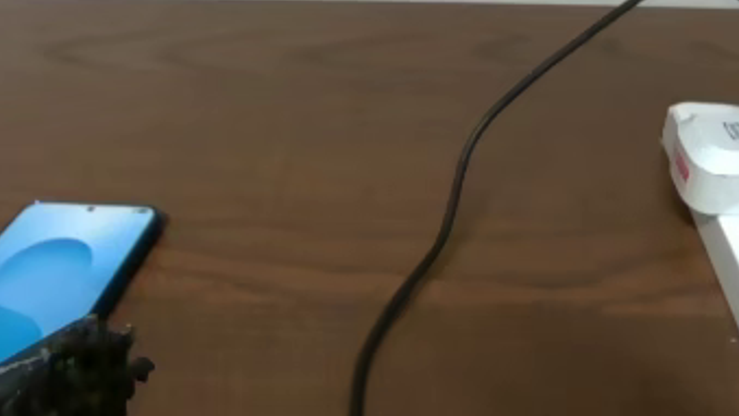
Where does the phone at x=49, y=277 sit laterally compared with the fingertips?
0.189 meters to the left
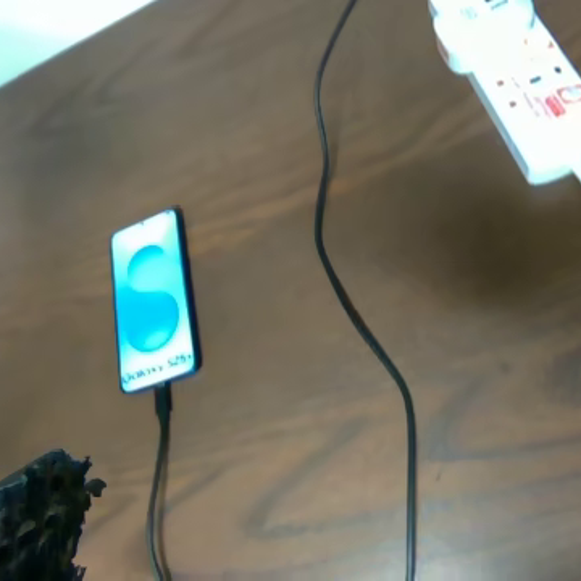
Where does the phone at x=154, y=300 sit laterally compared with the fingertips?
0.148 meters to the left
